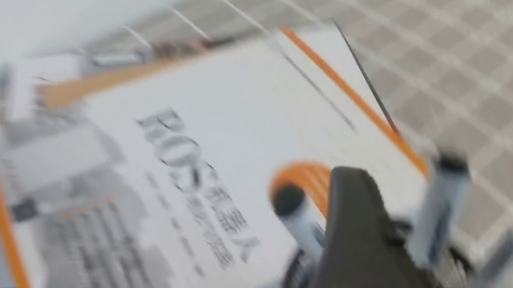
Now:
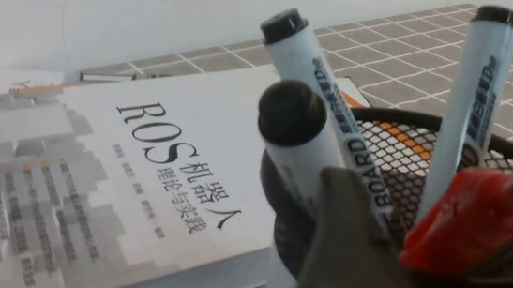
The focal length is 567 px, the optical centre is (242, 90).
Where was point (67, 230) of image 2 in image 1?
[130, 276]
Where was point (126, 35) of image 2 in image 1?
[124, 1]
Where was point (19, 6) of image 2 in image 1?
[23, 5]
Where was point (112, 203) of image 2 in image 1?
[157, 242]
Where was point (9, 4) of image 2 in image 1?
[15, 6]
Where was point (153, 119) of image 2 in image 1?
[171, 133]
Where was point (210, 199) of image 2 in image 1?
[233, 229]
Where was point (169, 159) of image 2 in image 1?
[193, 186]
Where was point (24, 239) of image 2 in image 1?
out of view
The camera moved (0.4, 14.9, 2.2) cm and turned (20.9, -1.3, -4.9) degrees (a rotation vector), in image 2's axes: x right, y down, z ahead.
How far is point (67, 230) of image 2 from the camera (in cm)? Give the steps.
Match in image 1: (130, 276)
Lens distortion: small
With the camera's turn undone = (130, 276) rotated by (-20.9, 1.3, 4.9) degrees = (92, 535)
Parallax in y = 535 − 230 = 305 px
Pixels from centre = 535 − 90 = 445 px
Depth = (focal length × move down − pixels from centre × move ahead) / parallax = (567 × 14.9 − 445 × 2.2) / 305 = (8448.3 − 979) / 305 = 7469.3 / 305 = 24.5 cm
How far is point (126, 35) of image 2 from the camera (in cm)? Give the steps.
Match in image 1: (124, 1)
Lens distortion: small
With the camera's turn undone = (124, 1) rotated by (-20.9, 1.3, 4.9) degrees = (136, 201)
Parallax in y = 201 − 35 = 166 px
Pixels from centre = 201 − 90 = 111 px
Depth = (focal length × move down − pixels from centre × move ahead) / parallax = (567 × 14.9 − 111 × 2.2) / 166 = (8448.3 − 244.2) / 166 = 8204.1 / 166 = 49.4 cm
